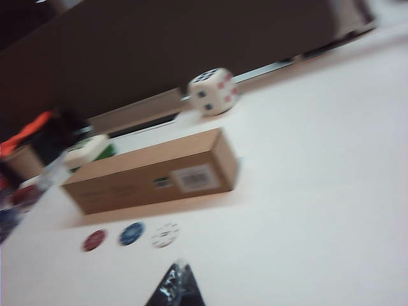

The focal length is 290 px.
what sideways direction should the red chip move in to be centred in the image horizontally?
right
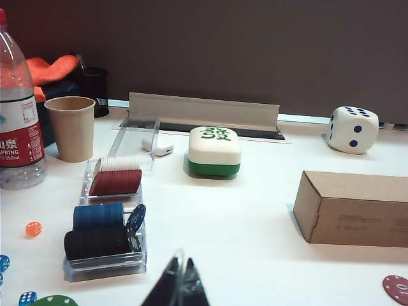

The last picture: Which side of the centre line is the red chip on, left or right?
right
